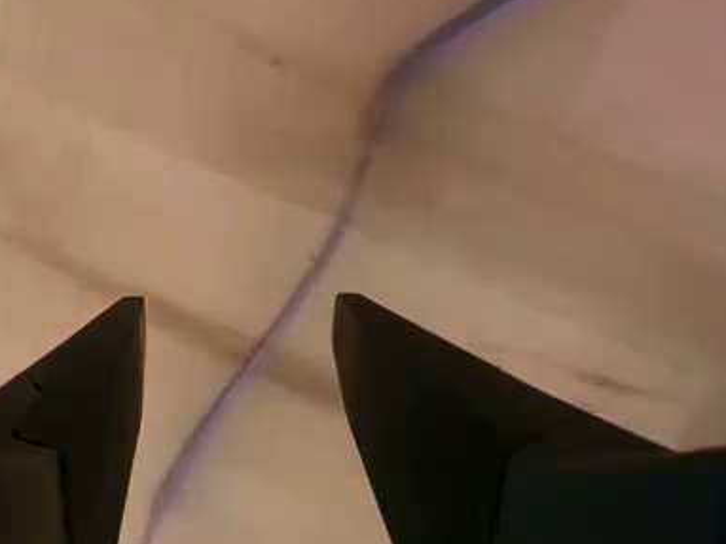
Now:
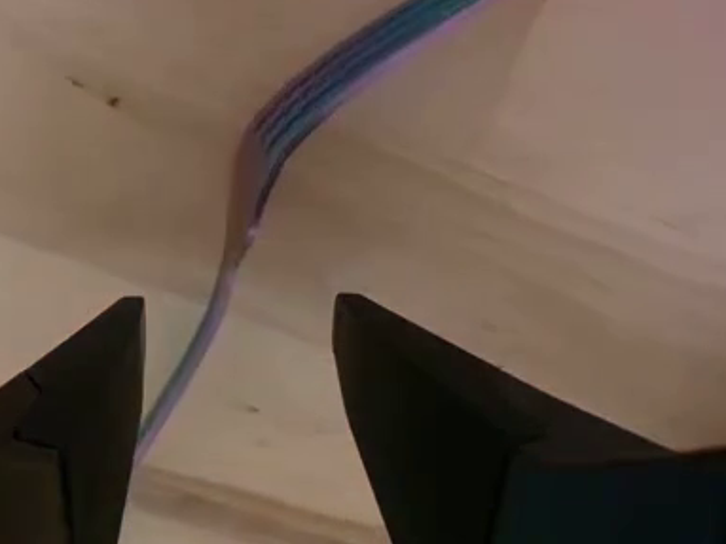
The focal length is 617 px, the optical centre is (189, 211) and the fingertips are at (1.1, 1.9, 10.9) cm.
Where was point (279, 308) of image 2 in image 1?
[392, 224]
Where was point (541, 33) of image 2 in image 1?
[628, 4]
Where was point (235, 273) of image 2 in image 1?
[359, 193]
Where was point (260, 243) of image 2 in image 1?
[376, 170]
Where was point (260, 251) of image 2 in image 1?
[379, 177]
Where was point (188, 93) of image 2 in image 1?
[330, 56]
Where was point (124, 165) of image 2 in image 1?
[279, 110]
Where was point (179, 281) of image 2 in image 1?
[313, 198]
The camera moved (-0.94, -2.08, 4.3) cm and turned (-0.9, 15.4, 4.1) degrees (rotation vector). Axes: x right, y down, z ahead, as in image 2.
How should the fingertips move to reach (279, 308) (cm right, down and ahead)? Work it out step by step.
Same point in image 1: (392, 224)
Lens distortion: small
Without the rotation = (392, 224) rotated by (0.9, -15.4, -4.1) degrees = (219, 206)
Shift in y = 206 - 308 = -102 px
Pixels from centre = 206 - 211 = -5 px
Depth = (focal length · move down - pixels from centre · move ahead) / shift = (617 · (-2.08) - (-5) · 4.3) / (-102) = (-1283.36 - (-21.5)) / (-102) = -1261.86 / (-102) = 12.4 cm
Right of the camera = (x - centre x) · depth / focal length = (279 - 189) · 12.4 / 617 = 1.8 cm
Down from the camera = (y - centre y) · depth / focal length = (308 - 211) · 12.4 / 617 = 1.9 cm
Offset = (right, down, depth) - fingertips = (1.8, 1.9, 12.4) - (1.1, 1.9, 10.9) = (0.7, 0.0, 1.5) cm
Between the fingers? maybe
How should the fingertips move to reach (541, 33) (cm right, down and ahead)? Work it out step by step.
Same point in image 1: (628, 4)
Lens distortion: small
Without the rotation = (628, 4) rotated by (0.9, -15.4, -4.1) degrees = (402, -1)
Shift in x = 402 - 541 = -139 px
Pixels from centre = 402 - 189 = 213 px
Depth = (focal length · move right - pixels from centre · move ahead) / shift = (617 · (-0.94) - 213 · 4.3) / (-139) = (-579.98 - 915.9) / (-139) = -1495.88 / (-139) = 10.8 cm
Right of the camera = (x - centre x) · depth / focal length = (541 - 189) · 10.8 / 617 = 6.2 cm
Down from the camera = (y - centre y) · depth / focal length = (33 - 211) · 10.8 / 617 = -3.1 cm
Offset = (right, down, depth) - fingertips = (6.2, -3.1, 10.8) - (1.1, 1.9, 10.9) = (5.1, -5.0, -0.1) cm
Between the fingers? no
